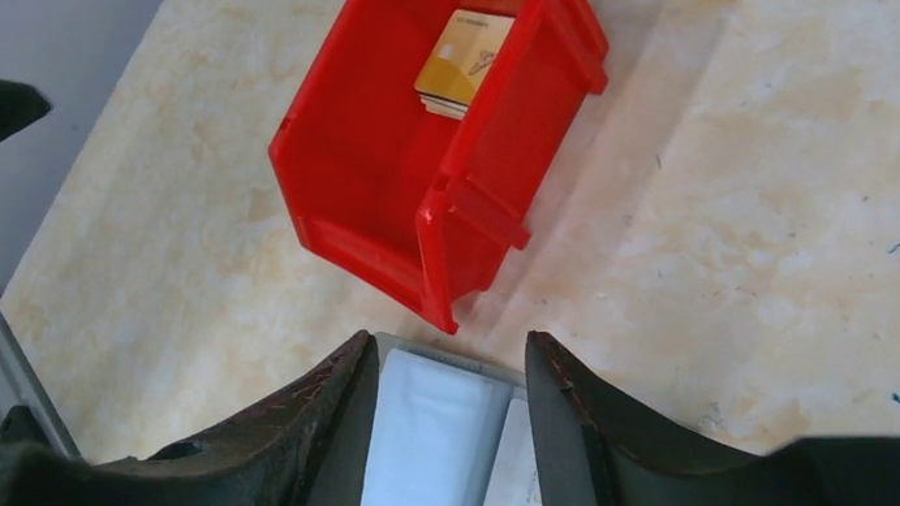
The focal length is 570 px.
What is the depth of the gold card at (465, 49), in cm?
32.4
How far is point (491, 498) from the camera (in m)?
0.247
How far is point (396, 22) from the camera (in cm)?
31.0
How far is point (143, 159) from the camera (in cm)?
51.6
